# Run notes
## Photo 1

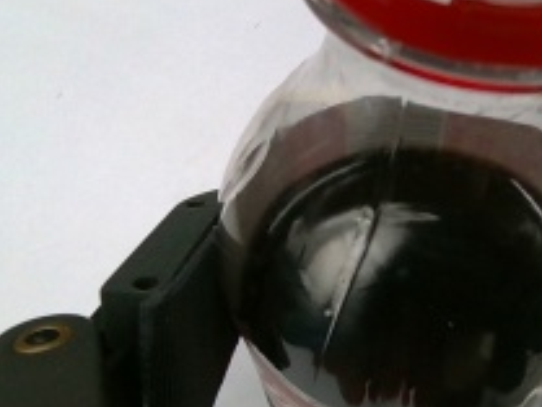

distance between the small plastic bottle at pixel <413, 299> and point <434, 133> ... 0.020 m.
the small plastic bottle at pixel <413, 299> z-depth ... 0.066 m.
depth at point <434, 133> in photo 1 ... 0.065 m.
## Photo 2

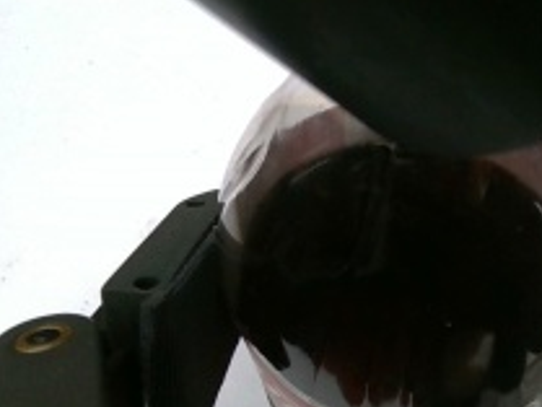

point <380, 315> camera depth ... 0.070 m.
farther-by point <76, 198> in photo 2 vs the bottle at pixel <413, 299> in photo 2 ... 0.214 m.
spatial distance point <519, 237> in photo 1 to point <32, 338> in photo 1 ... 0.061 m.
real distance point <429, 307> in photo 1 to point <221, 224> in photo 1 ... 0.036 m.
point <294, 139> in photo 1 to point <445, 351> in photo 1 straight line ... 0.033 m.
